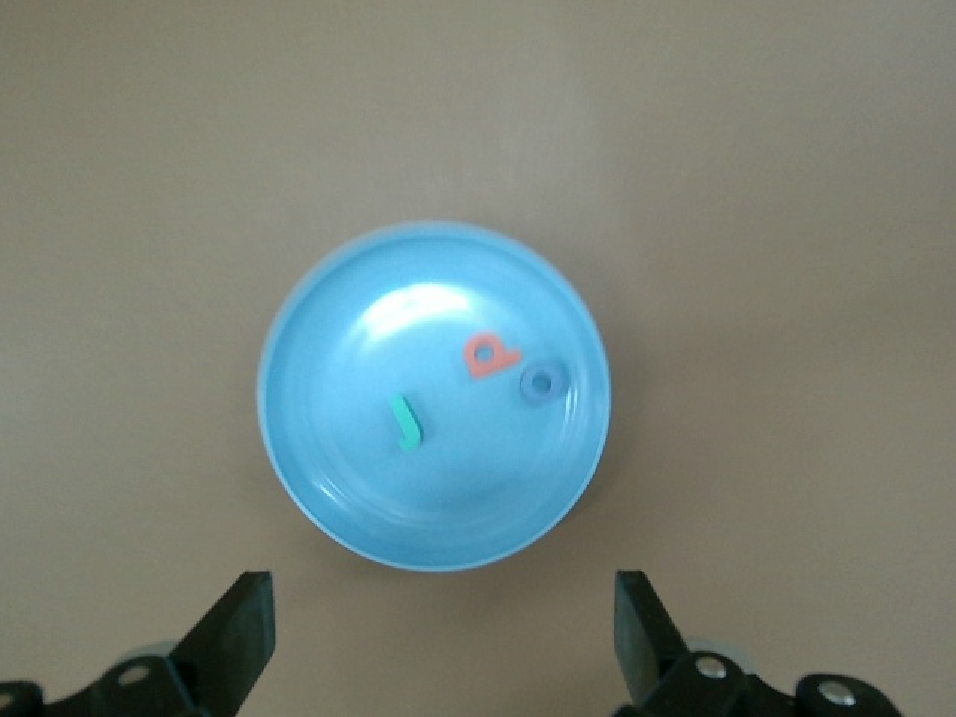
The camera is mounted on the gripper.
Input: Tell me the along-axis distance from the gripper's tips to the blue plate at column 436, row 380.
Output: Approximately 18.4 centimetres.
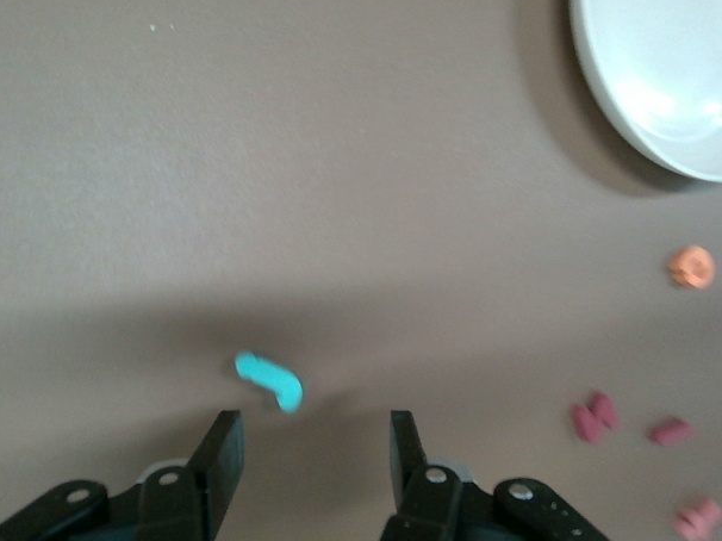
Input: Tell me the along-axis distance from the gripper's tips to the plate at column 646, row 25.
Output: Approximately 11.9 centimetres.
